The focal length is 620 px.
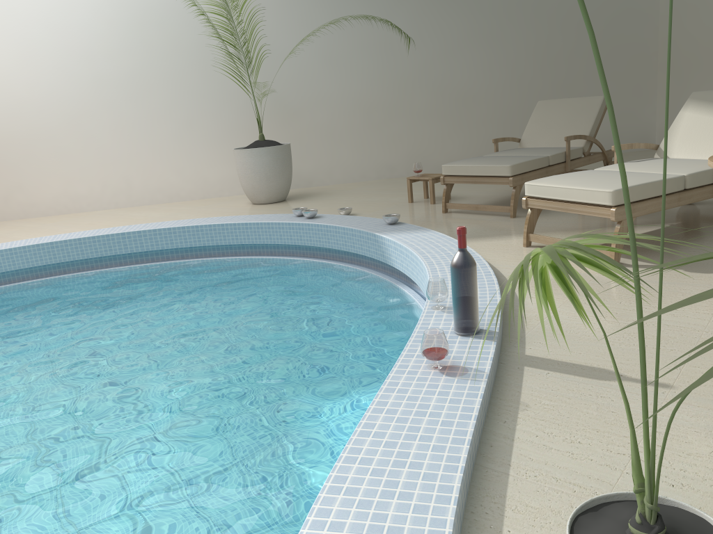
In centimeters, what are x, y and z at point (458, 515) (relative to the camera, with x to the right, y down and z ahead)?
(24, 58, 145)

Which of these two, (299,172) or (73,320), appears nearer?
(73,320)

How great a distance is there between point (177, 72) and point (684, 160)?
589cm

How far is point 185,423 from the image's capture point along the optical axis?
2.70m

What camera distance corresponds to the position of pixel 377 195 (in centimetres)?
688

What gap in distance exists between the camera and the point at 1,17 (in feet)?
23.8

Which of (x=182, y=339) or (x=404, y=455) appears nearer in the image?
(x=404, y=455)

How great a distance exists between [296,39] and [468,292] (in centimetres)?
617

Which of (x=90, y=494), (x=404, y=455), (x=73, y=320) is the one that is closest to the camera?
(x=404, y=455)

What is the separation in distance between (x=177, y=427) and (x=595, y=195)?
8.27 feet

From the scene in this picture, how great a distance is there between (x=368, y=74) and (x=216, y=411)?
6071 mm

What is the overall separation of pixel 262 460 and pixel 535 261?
1643mm

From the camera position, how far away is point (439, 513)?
1.44 m

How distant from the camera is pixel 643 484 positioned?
3.11 feet

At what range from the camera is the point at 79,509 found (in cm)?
216

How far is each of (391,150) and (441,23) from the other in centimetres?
170

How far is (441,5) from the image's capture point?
782 cm

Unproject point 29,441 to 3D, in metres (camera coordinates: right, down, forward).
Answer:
(-1.42, 0.76, 2.67)

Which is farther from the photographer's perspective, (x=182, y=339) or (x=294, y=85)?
(x=294, y=85)

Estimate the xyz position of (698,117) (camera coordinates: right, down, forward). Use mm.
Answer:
(2432, -1064, 4398)

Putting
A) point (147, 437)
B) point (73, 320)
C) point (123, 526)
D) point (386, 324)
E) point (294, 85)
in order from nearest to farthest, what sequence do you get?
point (123, 526)
point (147, 437)
point (386, 324)
point (73, 320)
point (294, 85)

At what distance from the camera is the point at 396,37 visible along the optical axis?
25.7ft

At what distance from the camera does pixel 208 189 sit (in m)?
8.02
